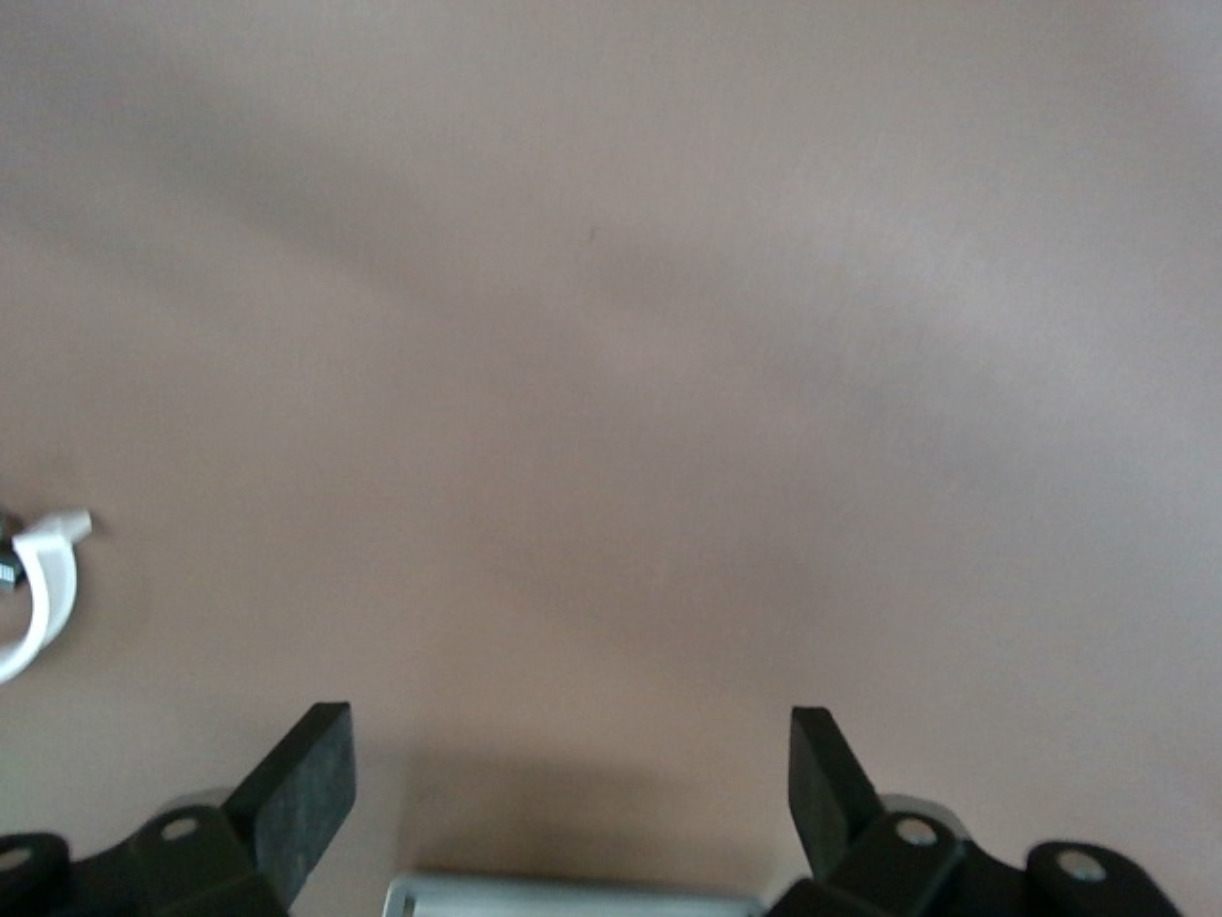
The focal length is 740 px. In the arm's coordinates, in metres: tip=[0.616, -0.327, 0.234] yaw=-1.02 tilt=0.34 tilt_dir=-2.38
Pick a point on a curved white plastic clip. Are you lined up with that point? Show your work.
Curved white plastic clip: pixel (44, 545)
Going straight down, the gripper lands at: (561, 399)
Gap right in the picture ≈ -0.267 m
Gap up in the picture ≈ -0.062 m
Picture right, in the arm's axes = (cos(yaw), sin(yaw)) = (cos(-1.02), sin(-1.02)) = (0.523, -0.852)
Picture up, in the arm's axes = (-sin(yaw), cos(yaw)) = (0.852, 0.523)
Move = gap right × picture right + gap up × picture up = -0.267 × (0.523, -0.852) + (-0.062) × (0.852, 0.523) = (-0.192, 0.195) m
New position = tip + move = (0.616, -0.327) + (-0.192, 0.195) = (0.424, -0.132) m
Length of the move = √((-0.192)² + 0.195²) = 0.274 m
Lined up (within 0.02 m)? 0.274 ≥ 0.02, so no
